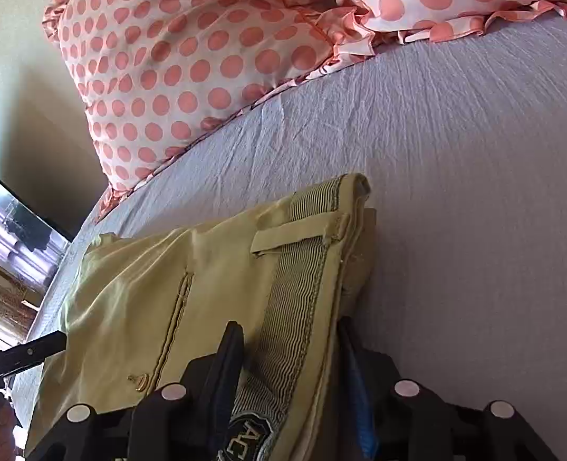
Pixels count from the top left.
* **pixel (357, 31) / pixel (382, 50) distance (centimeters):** 3.8
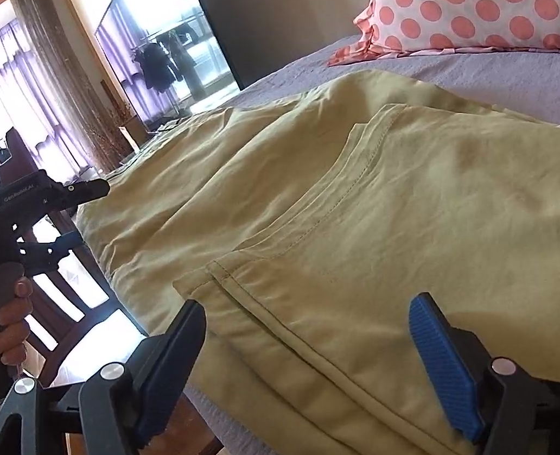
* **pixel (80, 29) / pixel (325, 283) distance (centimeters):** 316.6
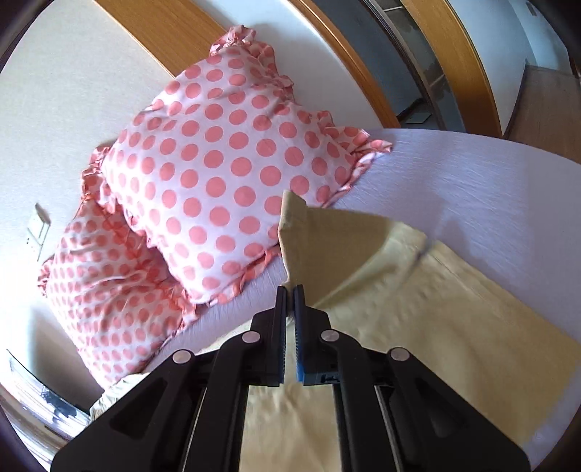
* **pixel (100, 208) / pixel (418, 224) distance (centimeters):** 57.2
